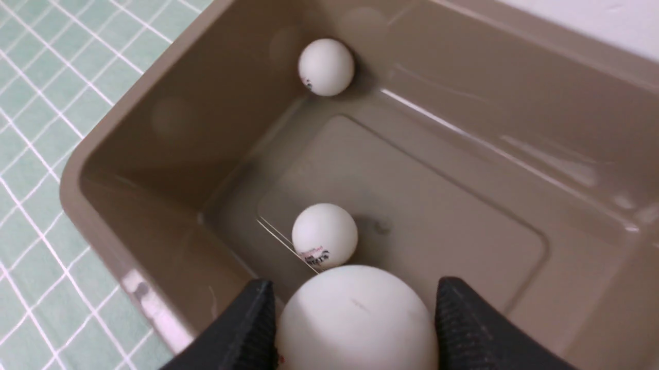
Side to side, the width of the ball at (326, 65) is about four centimetres.
